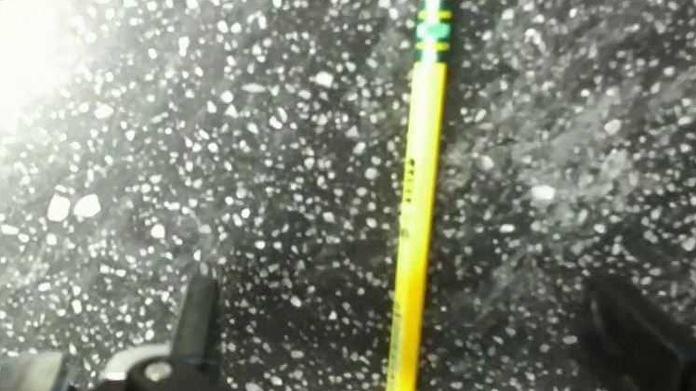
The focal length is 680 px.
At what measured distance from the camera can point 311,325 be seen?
6.67 inches

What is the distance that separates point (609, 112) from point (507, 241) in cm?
3.8

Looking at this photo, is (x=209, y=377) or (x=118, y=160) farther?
(x=118, y=160)

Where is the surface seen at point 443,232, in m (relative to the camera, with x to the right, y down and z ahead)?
(0.023, 0.009, 0.168)

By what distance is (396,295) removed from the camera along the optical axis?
6.63 inches

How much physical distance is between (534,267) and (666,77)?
5.3 cm

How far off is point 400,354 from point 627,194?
0.219ft

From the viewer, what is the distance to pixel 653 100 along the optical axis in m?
0.169

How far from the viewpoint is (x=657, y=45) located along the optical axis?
0.549 ft

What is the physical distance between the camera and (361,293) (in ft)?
0.554

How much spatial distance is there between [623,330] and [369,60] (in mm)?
80

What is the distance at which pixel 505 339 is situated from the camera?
173mm

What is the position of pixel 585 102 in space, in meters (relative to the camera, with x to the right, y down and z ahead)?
(0.055, -0.022, 0.168)

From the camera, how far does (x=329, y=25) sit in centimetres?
16.1

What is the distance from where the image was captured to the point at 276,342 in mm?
169

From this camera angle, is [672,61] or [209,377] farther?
[672,61]

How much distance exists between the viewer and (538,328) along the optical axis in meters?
0.173

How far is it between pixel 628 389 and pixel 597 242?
0.120 feet

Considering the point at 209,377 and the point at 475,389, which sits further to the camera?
the point at 475,389

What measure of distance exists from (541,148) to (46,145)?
0.118 meters

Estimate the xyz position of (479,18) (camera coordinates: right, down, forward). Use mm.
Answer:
(30, -41, 163)
